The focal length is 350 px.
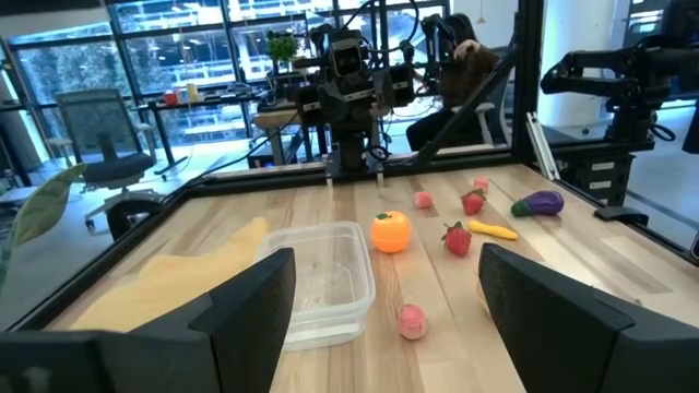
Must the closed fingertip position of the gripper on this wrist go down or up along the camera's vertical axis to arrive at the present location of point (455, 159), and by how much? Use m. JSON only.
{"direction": "up", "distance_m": 0.108}

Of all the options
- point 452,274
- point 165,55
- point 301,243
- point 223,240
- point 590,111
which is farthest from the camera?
point 165,55

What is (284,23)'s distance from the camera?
4055 mm

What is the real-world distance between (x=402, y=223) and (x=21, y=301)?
2685 mm

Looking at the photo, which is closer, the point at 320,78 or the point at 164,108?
the point at 320,78

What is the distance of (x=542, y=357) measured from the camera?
0.076m

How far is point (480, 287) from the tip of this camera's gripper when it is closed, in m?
0.303

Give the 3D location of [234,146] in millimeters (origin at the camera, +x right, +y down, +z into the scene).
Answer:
(-1454, -658, 4331)

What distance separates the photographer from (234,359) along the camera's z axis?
6.6 centimetres

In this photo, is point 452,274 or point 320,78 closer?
point 452,274

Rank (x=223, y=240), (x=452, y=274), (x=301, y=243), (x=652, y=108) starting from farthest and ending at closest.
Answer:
(x=652, y=108), (x=223, y=240), (x=301, y=243), (x=452, y=274)

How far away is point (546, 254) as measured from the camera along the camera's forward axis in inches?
16.86

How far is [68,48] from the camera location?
425.6cm

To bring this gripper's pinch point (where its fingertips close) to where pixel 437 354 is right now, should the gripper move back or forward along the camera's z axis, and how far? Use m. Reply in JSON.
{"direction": "forward", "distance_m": 0.197}

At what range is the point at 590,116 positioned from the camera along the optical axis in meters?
3.822

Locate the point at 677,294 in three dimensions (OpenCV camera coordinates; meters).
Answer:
(0.318, 0.092, 0.343)

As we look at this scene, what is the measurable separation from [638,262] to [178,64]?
4866 millimetres

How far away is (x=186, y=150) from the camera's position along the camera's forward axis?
14.321ft

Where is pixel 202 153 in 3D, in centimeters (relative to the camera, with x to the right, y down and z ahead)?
(-188.1, -59.0, 441.6)

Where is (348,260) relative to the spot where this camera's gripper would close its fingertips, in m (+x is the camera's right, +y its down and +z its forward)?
(-0.015, 0.059, 0.351)

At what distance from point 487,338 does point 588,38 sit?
459.5cm

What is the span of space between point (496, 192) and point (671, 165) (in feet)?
11.424

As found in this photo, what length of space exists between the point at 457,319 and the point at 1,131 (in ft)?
18.379

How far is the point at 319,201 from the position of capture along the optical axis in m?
0.675

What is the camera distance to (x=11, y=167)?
4.013m

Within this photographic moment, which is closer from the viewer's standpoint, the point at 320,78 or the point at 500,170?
the point at 320,78

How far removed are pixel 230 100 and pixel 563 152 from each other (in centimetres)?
377.8
